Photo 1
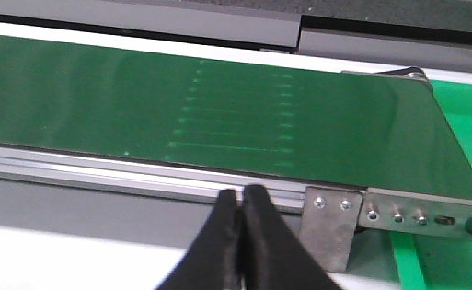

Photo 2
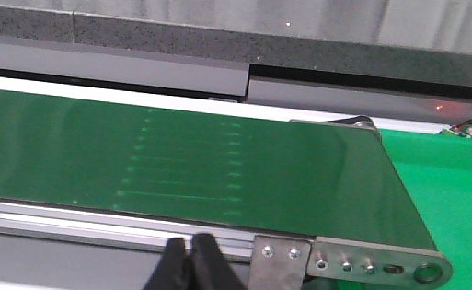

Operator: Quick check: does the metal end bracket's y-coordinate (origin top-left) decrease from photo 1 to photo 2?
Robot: No.
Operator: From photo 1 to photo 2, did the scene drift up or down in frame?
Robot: Down.
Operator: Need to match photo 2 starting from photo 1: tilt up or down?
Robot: Up.
